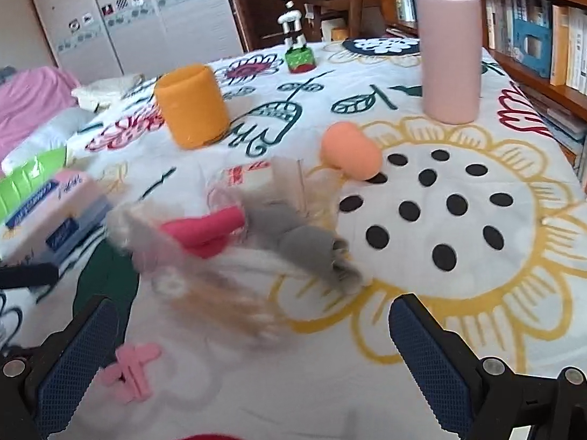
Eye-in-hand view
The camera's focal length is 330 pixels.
Of the two, the grey cloth at 314,249 and the orange makeup sponge at 347,150, which one is farther back?
(A) the grey cloth
(B) the orange makeup sponge
Answer: B
need width of the orange makeup sponge at 347,150
(A) 23 mm
(B) 34 mm
Answer: B
Quick check: how far is the orange makeup sponge at 347,150 from the grey cloth at 314,249?
(A) 209 mm
(B) 106 mm
Answer: B
